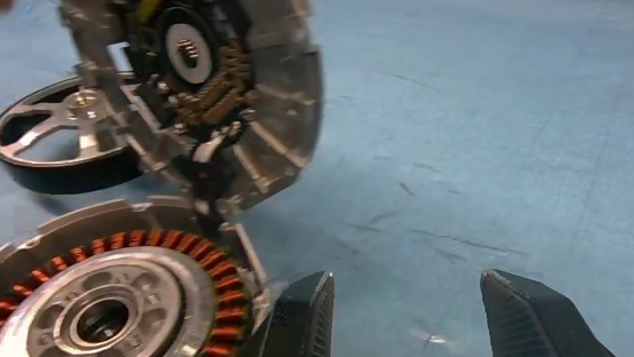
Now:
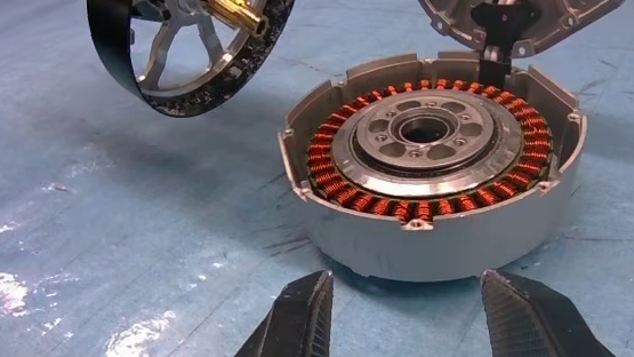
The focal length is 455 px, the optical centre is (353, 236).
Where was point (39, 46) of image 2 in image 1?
out of view
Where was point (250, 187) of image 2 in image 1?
out of view
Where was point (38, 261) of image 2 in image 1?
out of view
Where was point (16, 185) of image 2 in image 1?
out of view
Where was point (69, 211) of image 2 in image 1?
out of view
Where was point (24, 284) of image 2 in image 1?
out of view
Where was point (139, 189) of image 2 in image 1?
out of view
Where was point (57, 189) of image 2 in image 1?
out of view
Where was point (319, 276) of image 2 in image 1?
on the gripper
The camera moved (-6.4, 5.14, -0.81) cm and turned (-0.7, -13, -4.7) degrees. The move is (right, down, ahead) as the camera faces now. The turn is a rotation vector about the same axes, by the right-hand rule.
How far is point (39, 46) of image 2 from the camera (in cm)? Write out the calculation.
Same point in image 1: out of view, so can't triangulate
Depth by eye ~ 36.7 cm
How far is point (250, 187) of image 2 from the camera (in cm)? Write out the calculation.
Same point in image 1: out of view, so can't triangulate
Depth by eye ~ 18.9 cm
